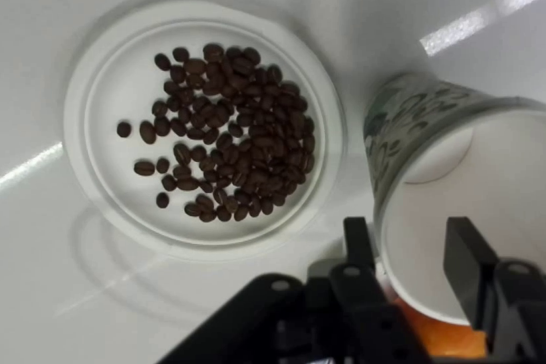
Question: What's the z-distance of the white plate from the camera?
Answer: ~256 millimetres.

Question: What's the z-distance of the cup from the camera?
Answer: ~257 millimetres.

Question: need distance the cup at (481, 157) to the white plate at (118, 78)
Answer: ~195 millimetres.

